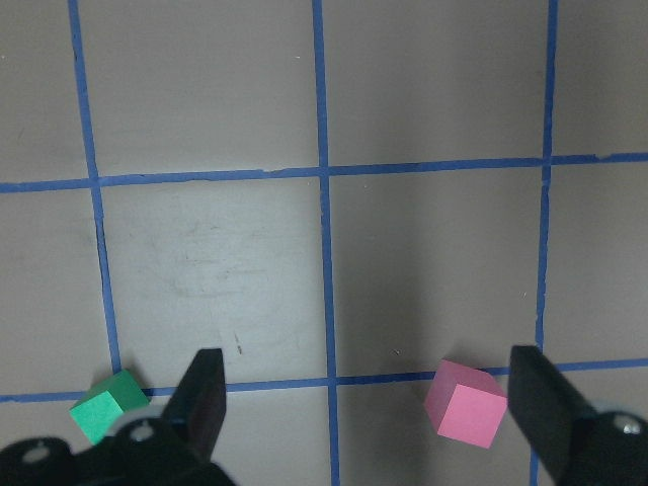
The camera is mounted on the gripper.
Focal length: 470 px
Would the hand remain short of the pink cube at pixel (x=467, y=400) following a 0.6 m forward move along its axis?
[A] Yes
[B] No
[B] No

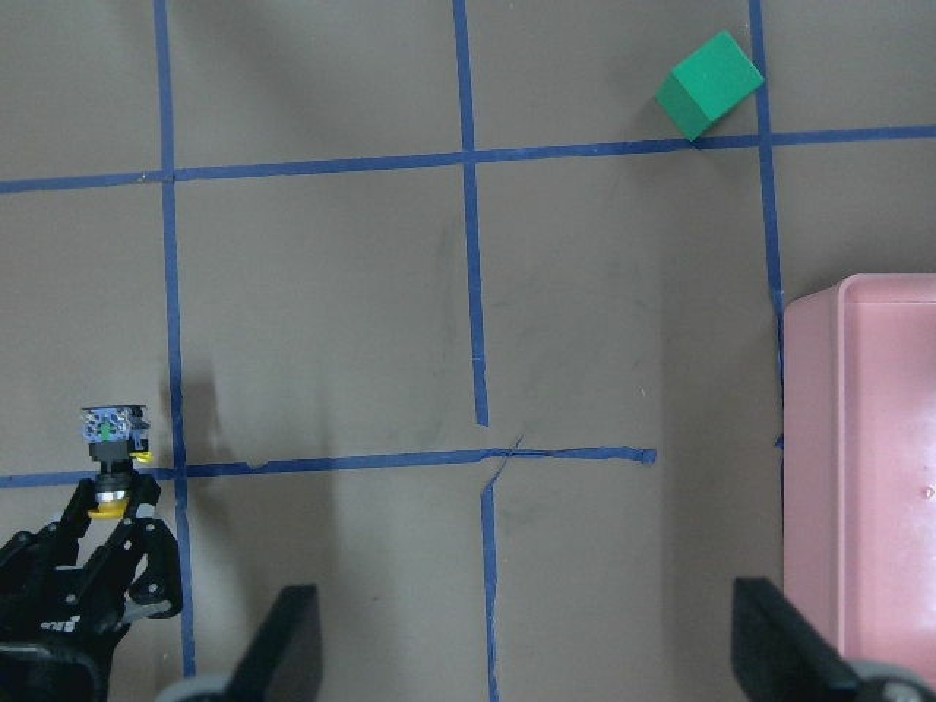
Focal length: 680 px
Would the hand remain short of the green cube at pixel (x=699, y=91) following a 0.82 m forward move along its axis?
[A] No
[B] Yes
[A] No

